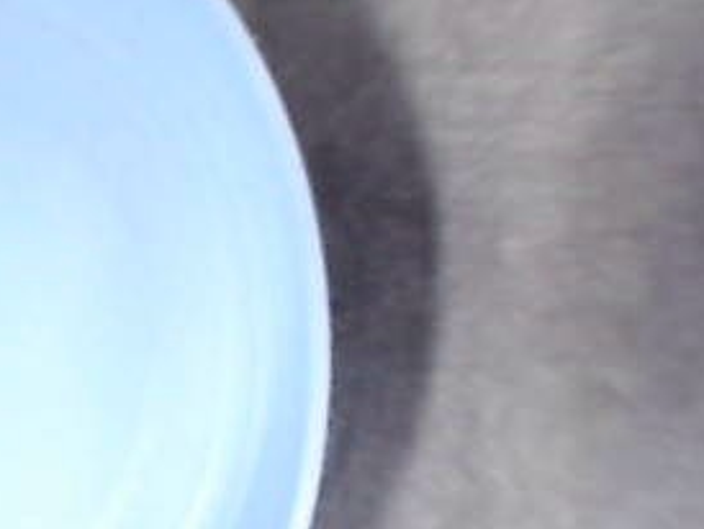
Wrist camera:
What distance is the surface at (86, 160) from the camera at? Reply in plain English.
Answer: The camera is 22.0 cm from the surface at (86, 160).
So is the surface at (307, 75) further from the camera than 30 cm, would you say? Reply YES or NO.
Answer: NO
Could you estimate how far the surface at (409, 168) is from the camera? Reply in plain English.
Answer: The camera is 19.8 cm from the surface at (409, 168).
